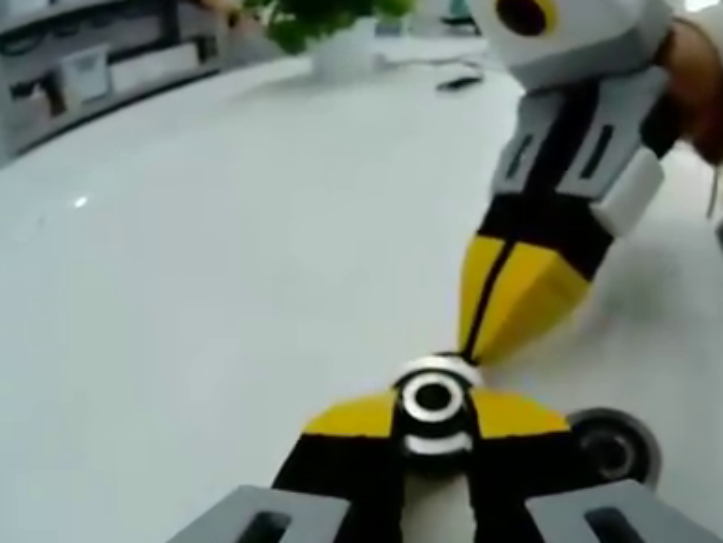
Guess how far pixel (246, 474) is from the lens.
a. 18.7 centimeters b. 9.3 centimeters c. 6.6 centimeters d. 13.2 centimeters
d.
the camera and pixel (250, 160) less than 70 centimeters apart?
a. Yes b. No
a.
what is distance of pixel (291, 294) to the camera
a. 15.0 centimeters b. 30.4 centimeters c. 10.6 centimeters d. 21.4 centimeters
d.
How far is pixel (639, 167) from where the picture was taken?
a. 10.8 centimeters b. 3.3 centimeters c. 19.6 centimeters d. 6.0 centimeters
a.
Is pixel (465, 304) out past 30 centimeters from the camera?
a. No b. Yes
a.
